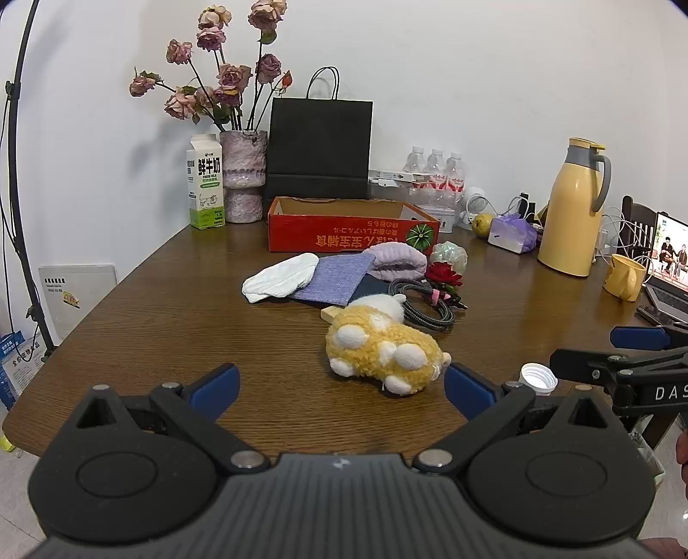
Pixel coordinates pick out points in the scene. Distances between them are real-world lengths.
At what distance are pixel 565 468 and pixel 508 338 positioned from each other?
0.35 m

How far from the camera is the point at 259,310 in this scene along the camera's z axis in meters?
0.38

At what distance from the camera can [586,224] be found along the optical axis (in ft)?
1.79

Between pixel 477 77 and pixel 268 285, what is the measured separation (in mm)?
913

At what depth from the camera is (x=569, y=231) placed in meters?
0.57

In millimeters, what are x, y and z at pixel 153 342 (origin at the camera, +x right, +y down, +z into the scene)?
(-206, 61, 303)

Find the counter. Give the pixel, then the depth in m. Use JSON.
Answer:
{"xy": [172, 310], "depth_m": 0.369}

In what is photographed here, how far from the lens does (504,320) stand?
0.40 metres

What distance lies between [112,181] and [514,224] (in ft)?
3.86

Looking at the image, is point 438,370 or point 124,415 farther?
point 438,370

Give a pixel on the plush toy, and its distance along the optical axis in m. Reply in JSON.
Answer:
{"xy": [383, 348], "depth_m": 0.254}

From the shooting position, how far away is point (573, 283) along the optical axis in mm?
555

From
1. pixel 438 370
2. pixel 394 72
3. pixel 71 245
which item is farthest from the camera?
pixel 71 245

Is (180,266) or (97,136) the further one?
(97,136)

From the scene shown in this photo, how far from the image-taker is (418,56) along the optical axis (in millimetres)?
751

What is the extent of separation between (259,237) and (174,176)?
406mm

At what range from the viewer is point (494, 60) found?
2.487 feet

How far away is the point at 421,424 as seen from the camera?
0.769 feet

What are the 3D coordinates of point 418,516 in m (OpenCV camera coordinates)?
(0.013, 0.039, 0.043)
